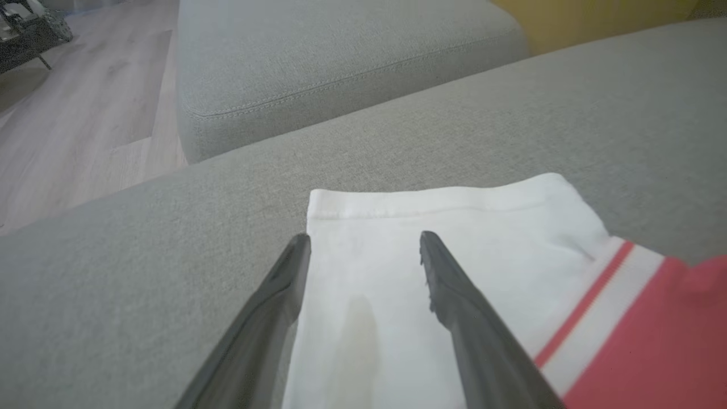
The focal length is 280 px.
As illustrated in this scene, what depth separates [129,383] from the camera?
110mm

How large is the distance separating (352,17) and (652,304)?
45.9 cm

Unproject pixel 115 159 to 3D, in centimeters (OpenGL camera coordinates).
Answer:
(-75.6, 11.8, -83.3)

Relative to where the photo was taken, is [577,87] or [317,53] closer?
[577,87]

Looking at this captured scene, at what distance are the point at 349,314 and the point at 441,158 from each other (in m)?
0.110

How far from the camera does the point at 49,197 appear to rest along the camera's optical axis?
0.752 metres

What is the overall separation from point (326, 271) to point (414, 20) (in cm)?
41.8

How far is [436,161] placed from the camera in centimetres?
17.5

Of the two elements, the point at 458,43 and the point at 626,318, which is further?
the point at 458,43

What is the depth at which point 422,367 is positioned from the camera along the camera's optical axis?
10.1 cm

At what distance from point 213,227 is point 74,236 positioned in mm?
101

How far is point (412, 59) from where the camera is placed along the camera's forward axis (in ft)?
1.241

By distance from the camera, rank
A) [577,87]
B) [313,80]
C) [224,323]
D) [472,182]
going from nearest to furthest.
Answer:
[224,323] < [472,182] < [577,87] < [313,80]

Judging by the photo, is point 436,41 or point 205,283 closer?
point 205,283

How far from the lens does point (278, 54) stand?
36.8 cm

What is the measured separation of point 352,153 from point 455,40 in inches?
12.55

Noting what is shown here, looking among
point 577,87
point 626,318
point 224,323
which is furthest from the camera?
point 577,87

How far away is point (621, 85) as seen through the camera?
21.3 cm

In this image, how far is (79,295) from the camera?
0.142 meters

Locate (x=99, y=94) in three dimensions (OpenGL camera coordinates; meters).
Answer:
(-1.108, 0.437, -1.131)

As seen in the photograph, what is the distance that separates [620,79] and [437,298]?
26.8 cm

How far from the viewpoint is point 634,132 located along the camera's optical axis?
173 millimetres

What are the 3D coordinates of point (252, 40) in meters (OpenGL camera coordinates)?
(-0.156, 0.226, -0.395)
